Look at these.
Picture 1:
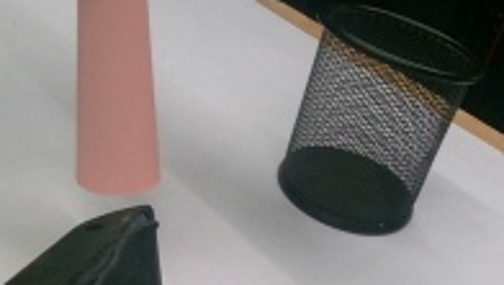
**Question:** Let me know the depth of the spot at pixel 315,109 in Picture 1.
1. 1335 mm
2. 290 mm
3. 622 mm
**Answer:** 2.

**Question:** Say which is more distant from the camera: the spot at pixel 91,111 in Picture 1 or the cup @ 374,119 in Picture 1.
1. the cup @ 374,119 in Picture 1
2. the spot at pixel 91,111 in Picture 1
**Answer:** 1.

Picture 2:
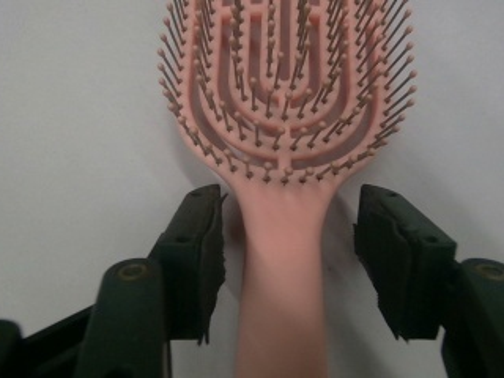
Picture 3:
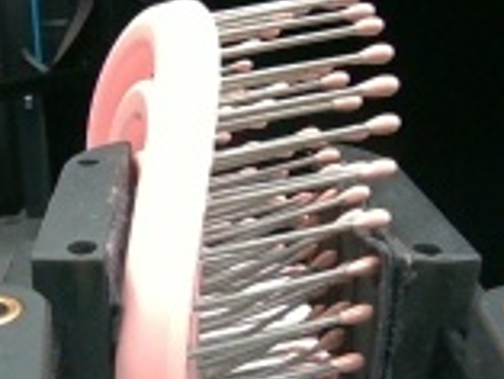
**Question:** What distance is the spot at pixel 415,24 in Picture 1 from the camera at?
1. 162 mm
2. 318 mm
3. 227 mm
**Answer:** 2.

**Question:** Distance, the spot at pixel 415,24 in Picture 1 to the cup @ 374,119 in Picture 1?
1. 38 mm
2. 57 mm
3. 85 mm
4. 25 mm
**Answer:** 3.

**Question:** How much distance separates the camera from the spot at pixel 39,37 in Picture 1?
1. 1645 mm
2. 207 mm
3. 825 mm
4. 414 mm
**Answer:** 4.

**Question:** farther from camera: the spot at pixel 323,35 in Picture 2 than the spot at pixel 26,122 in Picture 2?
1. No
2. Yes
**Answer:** 1.

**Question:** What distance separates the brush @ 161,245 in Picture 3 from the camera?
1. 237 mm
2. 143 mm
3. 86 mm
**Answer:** 3.

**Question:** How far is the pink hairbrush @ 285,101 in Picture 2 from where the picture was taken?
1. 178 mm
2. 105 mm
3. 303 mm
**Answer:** 2.

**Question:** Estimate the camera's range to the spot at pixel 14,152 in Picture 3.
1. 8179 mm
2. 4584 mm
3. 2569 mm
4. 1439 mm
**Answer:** 3.

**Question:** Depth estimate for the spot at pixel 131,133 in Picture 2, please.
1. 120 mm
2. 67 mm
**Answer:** 1.

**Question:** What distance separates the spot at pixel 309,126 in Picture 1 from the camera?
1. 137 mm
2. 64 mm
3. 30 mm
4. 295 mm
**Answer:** 4.

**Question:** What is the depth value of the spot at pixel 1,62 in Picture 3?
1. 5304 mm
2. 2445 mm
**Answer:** 2.

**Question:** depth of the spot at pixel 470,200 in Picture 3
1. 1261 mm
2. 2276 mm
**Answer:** 1.

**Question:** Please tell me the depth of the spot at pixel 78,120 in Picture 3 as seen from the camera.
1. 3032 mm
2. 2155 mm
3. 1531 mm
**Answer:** 3.

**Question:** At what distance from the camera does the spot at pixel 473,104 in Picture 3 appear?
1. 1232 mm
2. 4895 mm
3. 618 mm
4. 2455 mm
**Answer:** 1.

